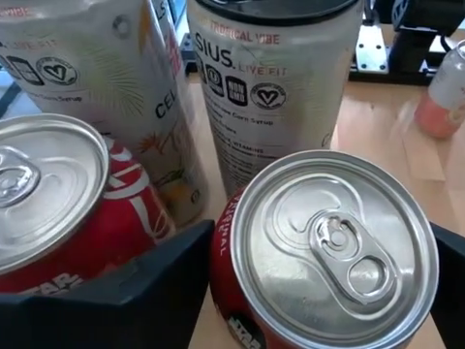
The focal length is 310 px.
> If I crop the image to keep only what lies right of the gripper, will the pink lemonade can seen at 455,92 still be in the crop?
yes
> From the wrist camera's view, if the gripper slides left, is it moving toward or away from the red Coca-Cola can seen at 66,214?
toward
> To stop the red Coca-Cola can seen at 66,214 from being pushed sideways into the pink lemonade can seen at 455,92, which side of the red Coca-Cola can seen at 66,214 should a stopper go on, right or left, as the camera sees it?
right
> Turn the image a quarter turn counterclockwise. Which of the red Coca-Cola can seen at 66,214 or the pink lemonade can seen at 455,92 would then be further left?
the pink lemonade can
